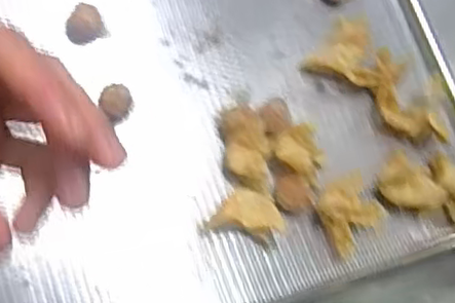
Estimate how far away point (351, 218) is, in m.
0.653
